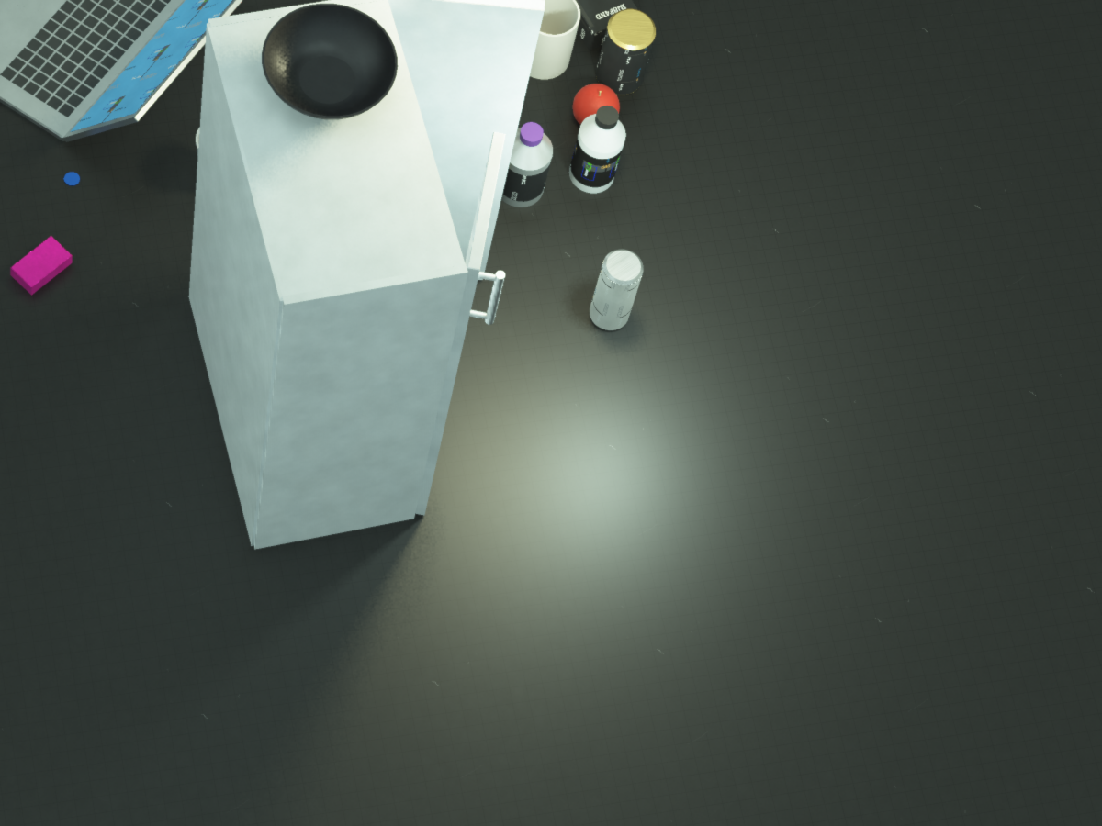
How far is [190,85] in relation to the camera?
445.0 centimetres

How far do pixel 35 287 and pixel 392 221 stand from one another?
2.606 ft

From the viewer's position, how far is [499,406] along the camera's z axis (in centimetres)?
429.2

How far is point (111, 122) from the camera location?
14.003 feet

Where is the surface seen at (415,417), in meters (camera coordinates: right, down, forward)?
(-0.162, 0.005, 3.931)

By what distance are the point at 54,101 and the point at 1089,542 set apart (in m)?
1.491

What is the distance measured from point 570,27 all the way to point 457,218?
16.59 inches

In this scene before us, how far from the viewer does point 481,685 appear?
411.3 cm

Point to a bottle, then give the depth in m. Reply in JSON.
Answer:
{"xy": [597, 150], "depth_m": 4.362}

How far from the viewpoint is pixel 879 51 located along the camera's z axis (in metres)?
4.621

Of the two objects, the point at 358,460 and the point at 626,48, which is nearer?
the point at 358,460

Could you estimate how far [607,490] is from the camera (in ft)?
13.967

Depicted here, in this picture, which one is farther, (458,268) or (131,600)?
(131,600)

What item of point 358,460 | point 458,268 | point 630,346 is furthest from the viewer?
point 630,346

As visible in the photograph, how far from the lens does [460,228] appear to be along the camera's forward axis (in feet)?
13.947

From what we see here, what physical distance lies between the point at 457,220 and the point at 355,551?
0.445 metres

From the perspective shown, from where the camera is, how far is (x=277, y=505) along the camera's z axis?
13.298 ft

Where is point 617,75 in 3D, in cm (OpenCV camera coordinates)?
(9.1, -46.0, 448.7)
